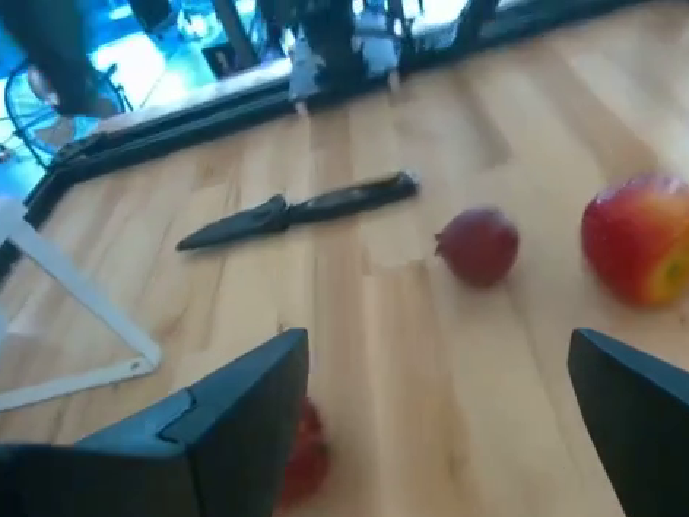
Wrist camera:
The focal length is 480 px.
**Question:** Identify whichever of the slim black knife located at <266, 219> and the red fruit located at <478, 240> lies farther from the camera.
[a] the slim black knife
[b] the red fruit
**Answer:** [a]

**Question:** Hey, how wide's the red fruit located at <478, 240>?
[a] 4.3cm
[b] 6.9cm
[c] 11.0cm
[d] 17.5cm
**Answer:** [a]

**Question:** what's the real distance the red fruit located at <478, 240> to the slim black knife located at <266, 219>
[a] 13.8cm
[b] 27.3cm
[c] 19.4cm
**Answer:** [c]

